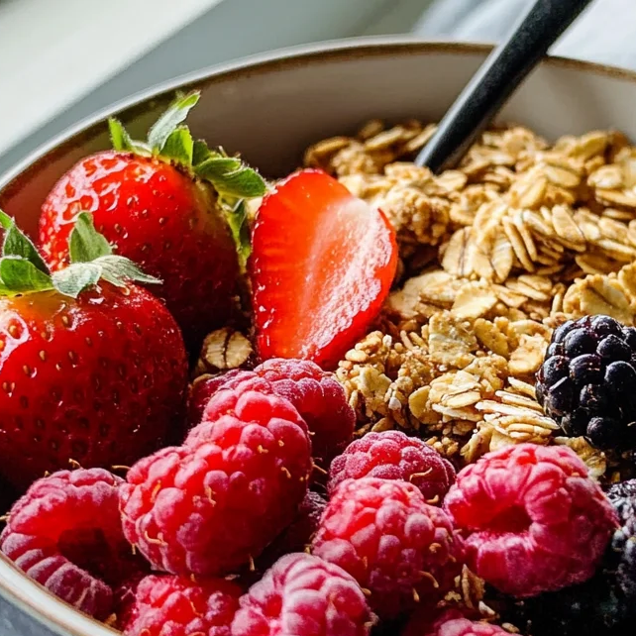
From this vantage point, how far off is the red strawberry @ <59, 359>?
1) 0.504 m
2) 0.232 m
2
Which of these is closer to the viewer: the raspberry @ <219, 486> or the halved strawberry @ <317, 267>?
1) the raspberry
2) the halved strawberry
1
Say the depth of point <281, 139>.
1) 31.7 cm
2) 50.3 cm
1
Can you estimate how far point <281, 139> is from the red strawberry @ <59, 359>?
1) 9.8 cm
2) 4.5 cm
1
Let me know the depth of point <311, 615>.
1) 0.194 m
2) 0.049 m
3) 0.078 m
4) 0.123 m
1
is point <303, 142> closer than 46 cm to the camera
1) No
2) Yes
2
